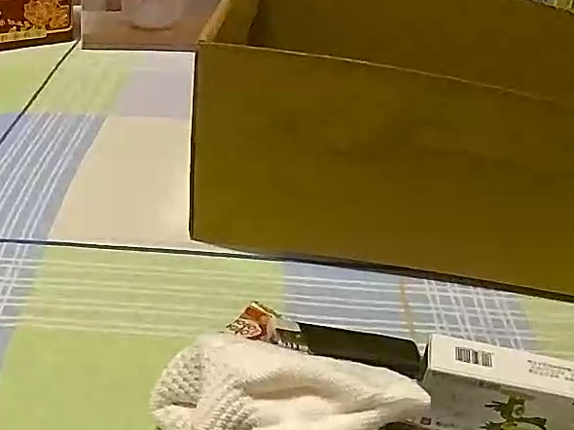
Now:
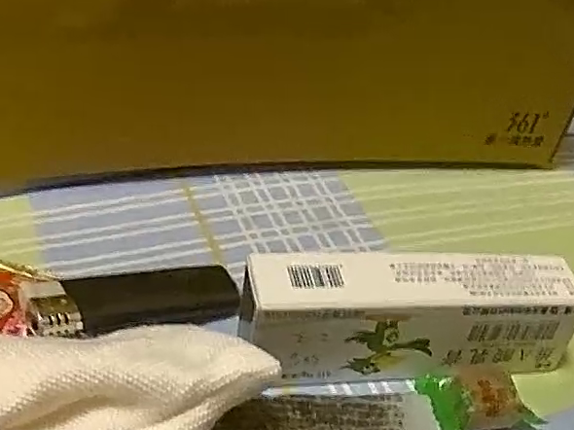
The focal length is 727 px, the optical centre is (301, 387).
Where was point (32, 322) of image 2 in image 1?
[274, 343]
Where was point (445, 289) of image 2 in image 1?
[563, 384]
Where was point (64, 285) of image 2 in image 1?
[301, 326]
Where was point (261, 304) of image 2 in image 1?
[431, 366]
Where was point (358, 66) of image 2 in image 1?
[541, 215]
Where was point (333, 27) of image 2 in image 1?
[525, 183]
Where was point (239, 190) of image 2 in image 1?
[440, 293]
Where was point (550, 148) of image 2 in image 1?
out of view
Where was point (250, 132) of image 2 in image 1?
[455, 251]
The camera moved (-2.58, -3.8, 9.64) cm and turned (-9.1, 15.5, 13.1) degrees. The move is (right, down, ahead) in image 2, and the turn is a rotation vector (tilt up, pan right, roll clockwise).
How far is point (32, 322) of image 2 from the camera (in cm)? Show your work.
Same point in image 1: (274, 343)
Lens distortion: too large to triangulate
Estimated depth ≈ 22.4 cm
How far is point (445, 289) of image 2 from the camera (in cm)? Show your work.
Same point in image 1: (563, 384)
Lens distortion: too large to triangulate
Estimated depth ≈ 24.3 cm
